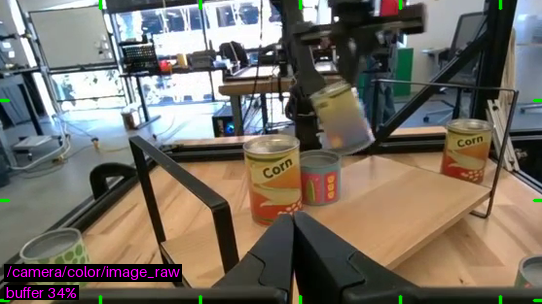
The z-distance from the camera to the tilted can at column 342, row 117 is 465 mm.
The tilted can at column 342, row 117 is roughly 61 mm across.
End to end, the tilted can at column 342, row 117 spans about 109 mm.
